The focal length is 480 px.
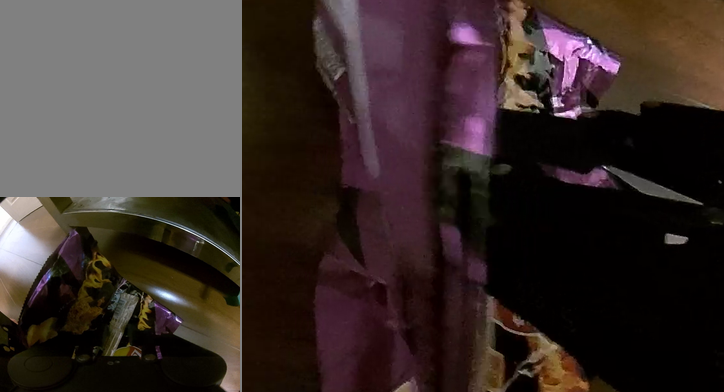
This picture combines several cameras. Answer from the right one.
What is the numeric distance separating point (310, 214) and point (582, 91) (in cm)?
12.4

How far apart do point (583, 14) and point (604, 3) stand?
1.6cm

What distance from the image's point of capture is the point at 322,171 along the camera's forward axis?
0.508 ft

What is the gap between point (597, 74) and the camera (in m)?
0.21

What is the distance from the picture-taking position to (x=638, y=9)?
0.23m

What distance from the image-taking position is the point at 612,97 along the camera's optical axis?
0.23m

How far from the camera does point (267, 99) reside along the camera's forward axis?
0.14 meters

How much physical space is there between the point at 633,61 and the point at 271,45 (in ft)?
0.56

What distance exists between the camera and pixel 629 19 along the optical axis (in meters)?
0.23

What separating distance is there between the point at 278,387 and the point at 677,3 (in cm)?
27.5

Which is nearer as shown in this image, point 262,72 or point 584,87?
point 262,72

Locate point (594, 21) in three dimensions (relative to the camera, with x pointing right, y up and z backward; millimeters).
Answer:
(56, 83, -218)

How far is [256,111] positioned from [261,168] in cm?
1.9

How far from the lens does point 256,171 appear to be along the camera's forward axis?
0.14 metres

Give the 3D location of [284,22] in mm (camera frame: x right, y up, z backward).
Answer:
(-62, 59, -144)

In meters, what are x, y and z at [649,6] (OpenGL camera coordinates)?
(0.092, 0.101, -0.235)

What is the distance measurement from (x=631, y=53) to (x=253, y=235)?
192 millimetres

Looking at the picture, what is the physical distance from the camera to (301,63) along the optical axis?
0.488 ft

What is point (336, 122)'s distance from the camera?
15.6cm
